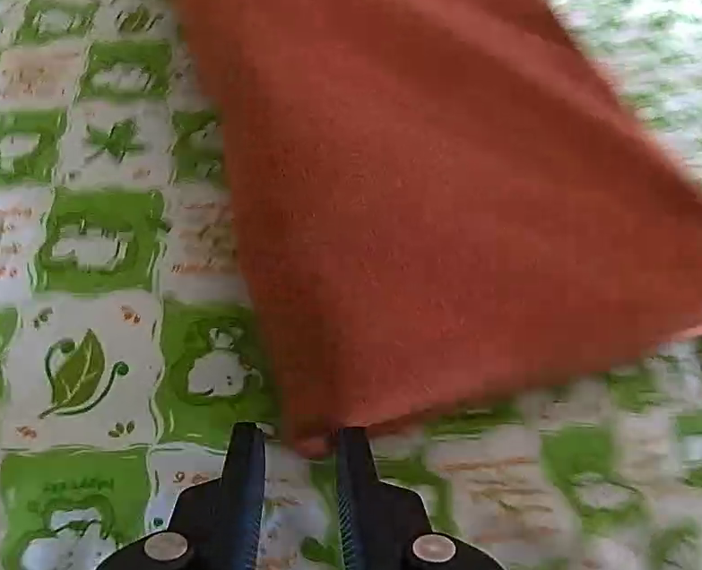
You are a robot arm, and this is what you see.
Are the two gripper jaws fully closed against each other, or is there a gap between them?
There is a gap between the two gripper jaws.
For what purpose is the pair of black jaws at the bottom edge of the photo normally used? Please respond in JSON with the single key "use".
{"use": "gripping and holding objects"}
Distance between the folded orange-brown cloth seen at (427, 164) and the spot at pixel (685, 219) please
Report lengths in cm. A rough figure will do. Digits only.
15
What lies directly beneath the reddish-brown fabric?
A green and white patterned surface lies beneath the reddish-brown fabric.
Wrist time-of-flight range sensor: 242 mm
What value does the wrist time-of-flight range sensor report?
It reports 242 mm.
